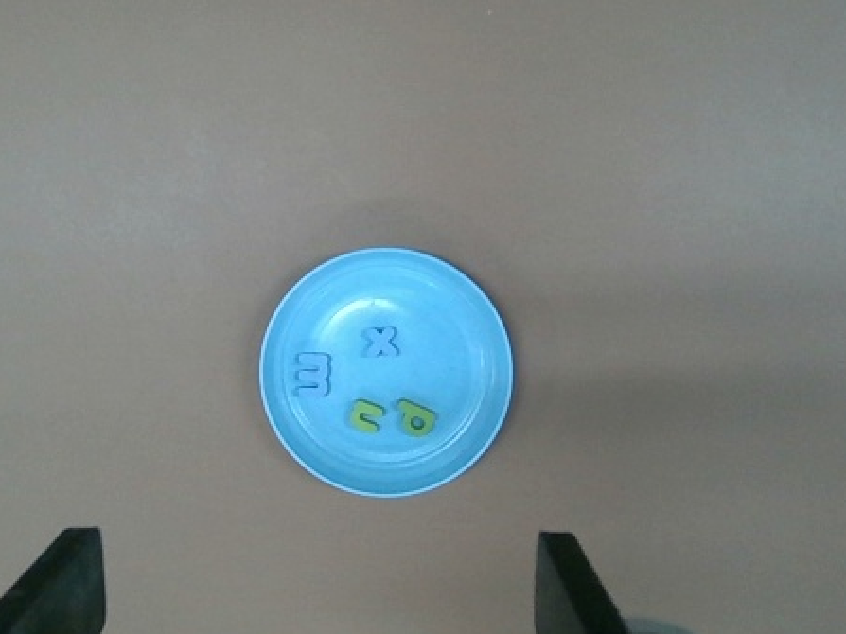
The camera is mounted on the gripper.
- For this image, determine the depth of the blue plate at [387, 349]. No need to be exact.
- Its depth is about 0.60 m.
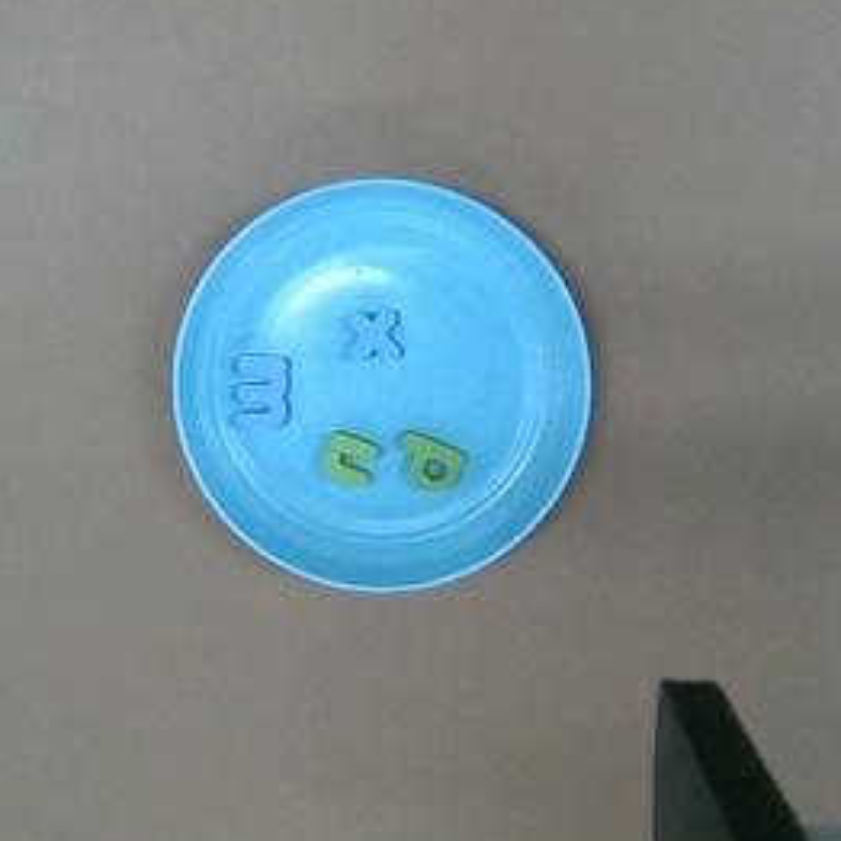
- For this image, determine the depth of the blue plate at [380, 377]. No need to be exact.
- Its depth is about 0.61 m.
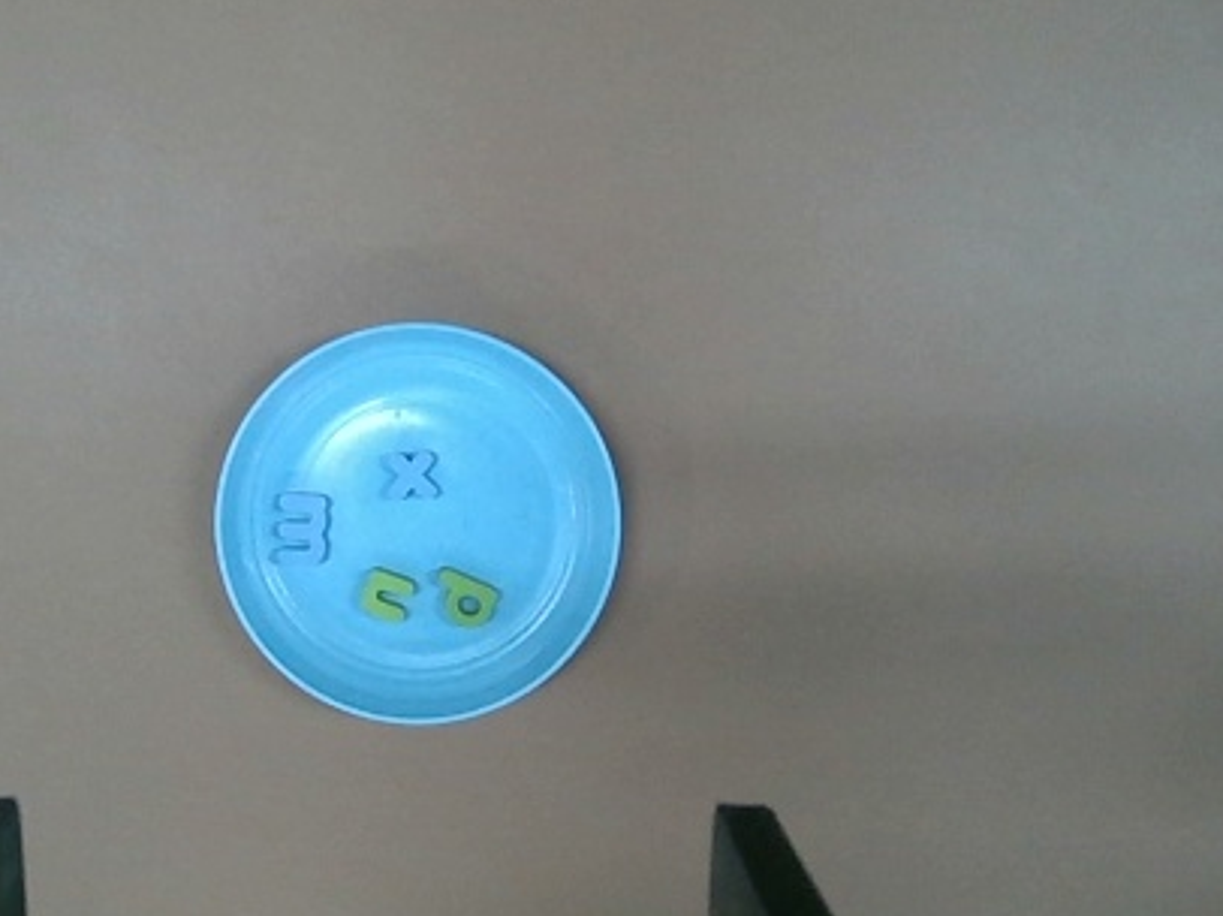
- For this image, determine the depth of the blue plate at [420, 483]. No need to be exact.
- Its depth is about 0.59 m.
